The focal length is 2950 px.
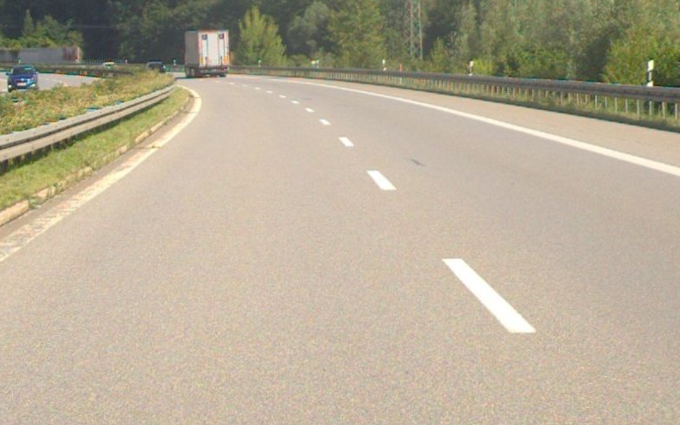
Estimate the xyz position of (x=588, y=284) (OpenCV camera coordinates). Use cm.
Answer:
(163, 47, 1949)

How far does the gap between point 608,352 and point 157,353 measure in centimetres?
235

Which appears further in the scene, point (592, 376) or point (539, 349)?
point (539, 349)

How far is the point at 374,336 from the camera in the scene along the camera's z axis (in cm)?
1631

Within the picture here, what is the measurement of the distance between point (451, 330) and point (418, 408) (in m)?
3.53

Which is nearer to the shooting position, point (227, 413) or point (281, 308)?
point (227, 413)

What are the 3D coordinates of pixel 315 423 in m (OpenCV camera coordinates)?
(-0.10, 0.88, 12.41)

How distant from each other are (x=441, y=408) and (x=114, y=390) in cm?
164

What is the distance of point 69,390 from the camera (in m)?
13.8

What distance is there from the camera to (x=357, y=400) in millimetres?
13357

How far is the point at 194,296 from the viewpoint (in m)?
19.0

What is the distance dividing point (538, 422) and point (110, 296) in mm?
7028

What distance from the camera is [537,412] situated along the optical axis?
12.8 meters

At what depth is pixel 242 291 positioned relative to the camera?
19.5 m

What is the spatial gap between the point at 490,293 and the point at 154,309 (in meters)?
2.24

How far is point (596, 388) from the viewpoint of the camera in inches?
539

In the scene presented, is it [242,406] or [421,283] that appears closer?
[242,406]

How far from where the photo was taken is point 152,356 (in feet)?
50.4

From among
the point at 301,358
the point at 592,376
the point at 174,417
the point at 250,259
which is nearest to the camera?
the point at 174,417

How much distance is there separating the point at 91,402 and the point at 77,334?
340 cm

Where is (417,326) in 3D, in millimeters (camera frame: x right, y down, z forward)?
(440, 641, 16818)

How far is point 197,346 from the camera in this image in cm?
1588

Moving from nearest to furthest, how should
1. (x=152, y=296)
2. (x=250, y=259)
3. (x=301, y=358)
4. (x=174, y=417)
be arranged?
(x=174, y=417)
(x=301, y=358)
(x=152, y=296)
(x=250, y=259)
